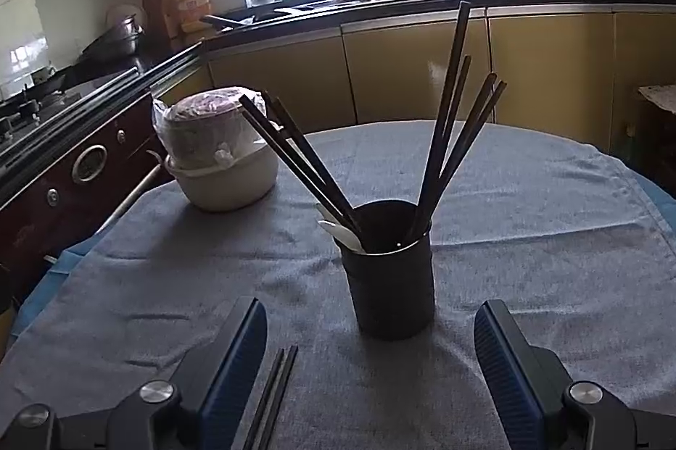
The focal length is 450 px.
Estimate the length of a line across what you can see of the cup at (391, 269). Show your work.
Actual size ≈ 12.4 cm
Edges: (373, 202), (410, 336)
Apparent size = √((410 - 373)² + (336 - 202)²) = 139 px
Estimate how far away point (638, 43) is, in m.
1.169
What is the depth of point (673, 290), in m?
0.351
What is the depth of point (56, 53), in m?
1.232
